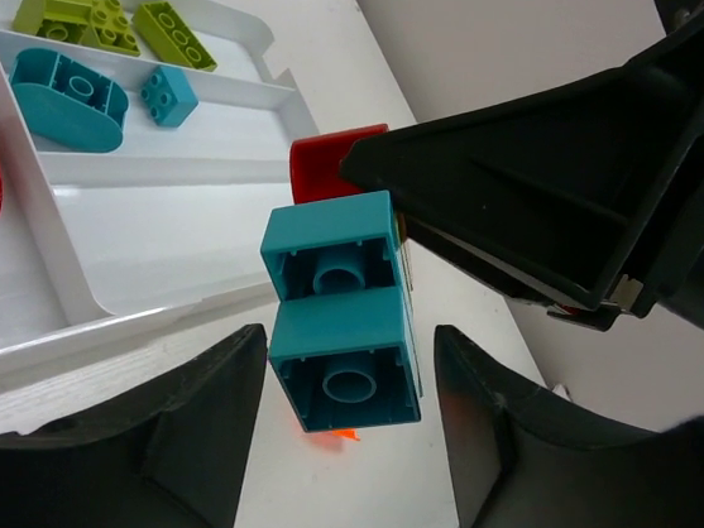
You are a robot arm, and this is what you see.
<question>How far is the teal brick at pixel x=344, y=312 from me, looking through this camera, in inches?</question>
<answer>4.7 inches</answer>
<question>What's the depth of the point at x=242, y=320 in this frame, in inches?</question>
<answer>14.5 inches</answer>
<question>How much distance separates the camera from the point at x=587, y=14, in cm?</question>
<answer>63.8 centimeters</answer>
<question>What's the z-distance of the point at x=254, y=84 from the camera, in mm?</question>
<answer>449 millimeters</answer>
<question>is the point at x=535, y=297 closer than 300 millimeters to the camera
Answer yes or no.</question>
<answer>yes</answer>
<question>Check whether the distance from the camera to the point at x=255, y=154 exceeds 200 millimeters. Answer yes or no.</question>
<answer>yes</answer>
